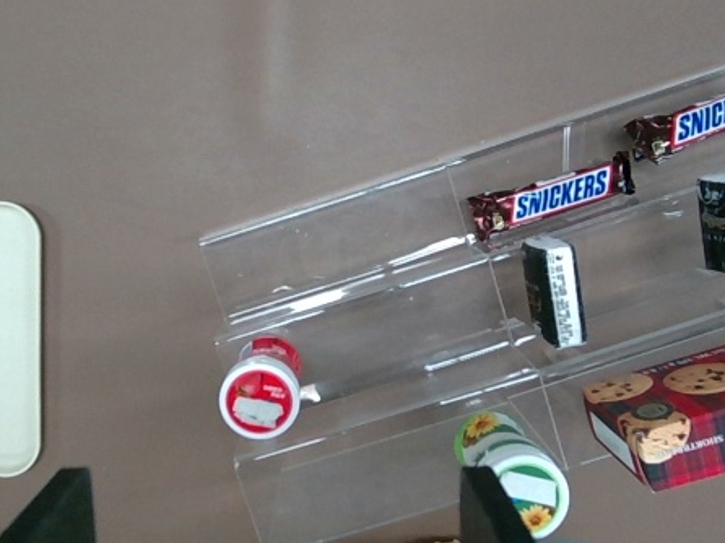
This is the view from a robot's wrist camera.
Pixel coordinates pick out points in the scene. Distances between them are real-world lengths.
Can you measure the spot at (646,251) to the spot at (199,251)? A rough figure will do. Around 15 in.
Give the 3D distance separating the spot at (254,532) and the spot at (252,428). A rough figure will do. Around 8 in.
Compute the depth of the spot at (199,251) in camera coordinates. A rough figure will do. Around 22 in.
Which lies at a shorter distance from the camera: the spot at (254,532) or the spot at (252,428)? The spot at (252,428).
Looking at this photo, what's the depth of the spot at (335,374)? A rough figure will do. Around 23 in.
